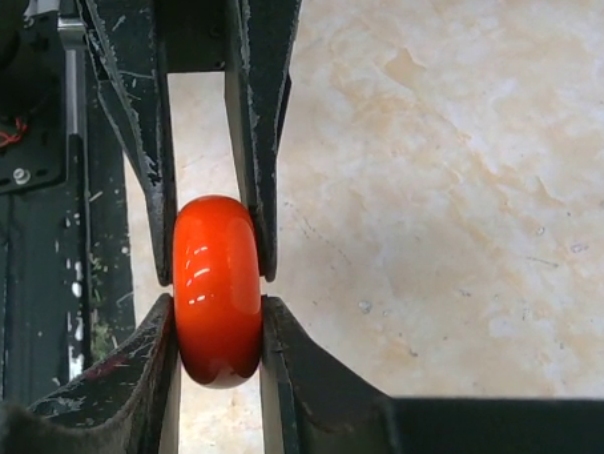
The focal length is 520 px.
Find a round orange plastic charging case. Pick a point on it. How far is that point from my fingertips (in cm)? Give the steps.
Where the fingertips would meet: at (228, 306), depth ≈ 14.9 cm
Round orange plastic charging case: at (217, 272), depth ≈ 11.6 cm
Forward = object depth − fingertip depth = 11.6 − 14.9 = -3.3 cm
Right of the fingertips ≈ -0.2 cm
Down from the fingertips ≈ -1.2 cm
Straight-line distance = √(forward² + right² + down²) = √((-3.3)² + (-0.2)² + (-1.2)²) = 3.5 cm
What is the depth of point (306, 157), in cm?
40.8
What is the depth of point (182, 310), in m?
0.12
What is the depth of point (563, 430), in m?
0.03
